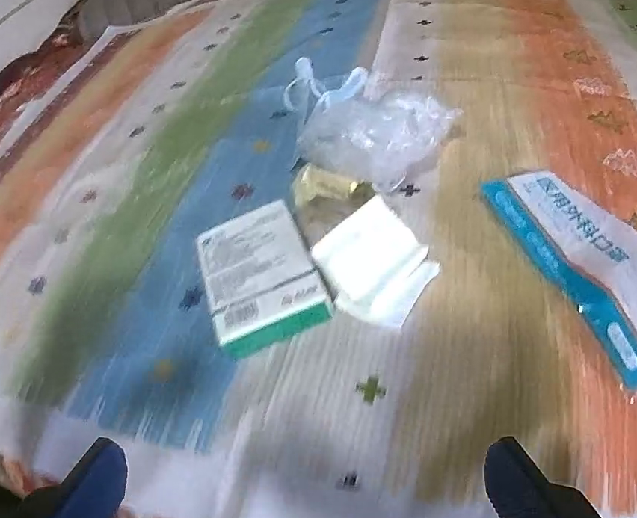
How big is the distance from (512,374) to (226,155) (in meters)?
0.330

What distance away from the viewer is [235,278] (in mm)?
292

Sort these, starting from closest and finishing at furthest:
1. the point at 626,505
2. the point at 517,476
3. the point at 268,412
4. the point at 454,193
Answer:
1. the point at 517,476
2. the point at 626,505
3. the point at 268,412
4. the point at 454,193

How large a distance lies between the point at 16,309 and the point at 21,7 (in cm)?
117.2

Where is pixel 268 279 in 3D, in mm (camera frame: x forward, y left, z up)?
(284, 31, -12)

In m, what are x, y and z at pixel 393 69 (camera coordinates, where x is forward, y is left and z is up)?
(0.483, -0.084, 0.214)

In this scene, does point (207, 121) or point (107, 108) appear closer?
point (207, 121)

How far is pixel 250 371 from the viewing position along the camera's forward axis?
0.891ft

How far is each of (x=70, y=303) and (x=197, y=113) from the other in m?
0.276

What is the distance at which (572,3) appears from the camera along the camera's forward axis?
567 mm

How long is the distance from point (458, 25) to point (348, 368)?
1.639 feet

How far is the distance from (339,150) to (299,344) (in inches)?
5.38

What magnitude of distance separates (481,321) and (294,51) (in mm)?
459

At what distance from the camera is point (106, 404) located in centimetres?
28.0

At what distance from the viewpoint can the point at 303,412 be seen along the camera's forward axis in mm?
245

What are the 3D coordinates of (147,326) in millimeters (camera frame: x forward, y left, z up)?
(319, 125, -47)

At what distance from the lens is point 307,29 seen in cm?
62.1

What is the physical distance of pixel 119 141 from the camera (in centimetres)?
52.4

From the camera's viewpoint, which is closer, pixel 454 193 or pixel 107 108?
pixel 454 193

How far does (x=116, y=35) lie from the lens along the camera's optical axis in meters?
0.902

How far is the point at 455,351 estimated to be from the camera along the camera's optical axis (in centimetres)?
25.3

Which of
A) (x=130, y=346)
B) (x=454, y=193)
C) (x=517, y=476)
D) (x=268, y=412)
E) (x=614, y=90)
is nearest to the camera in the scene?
(x=517, y=476)

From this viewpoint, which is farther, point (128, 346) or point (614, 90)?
point (614, 90)
